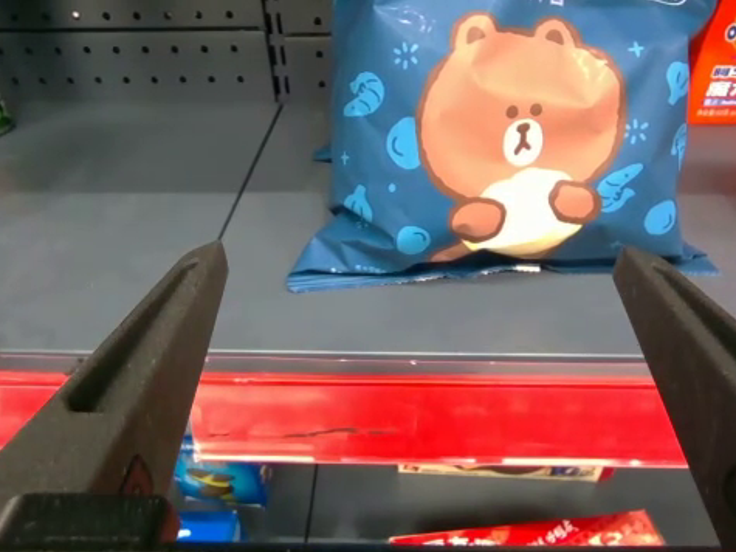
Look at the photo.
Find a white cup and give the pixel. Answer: no white cup visible
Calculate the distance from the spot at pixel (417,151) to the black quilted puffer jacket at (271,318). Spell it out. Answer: not in view
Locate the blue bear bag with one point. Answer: (516,137)
